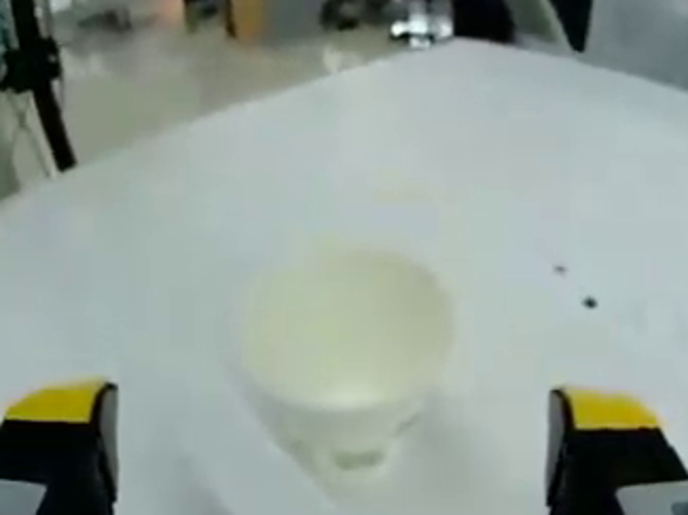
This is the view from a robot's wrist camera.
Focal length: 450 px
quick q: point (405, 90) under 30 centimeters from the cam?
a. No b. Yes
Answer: a
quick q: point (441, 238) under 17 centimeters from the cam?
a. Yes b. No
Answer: b
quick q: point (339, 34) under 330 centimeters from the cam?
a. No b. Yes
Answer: a
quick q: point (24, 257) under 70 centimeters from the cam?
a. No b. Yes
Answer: b
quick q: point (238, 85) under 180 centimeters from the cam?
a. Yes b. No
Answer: b
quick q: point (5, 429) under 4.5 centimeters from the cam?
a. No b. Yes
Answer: a
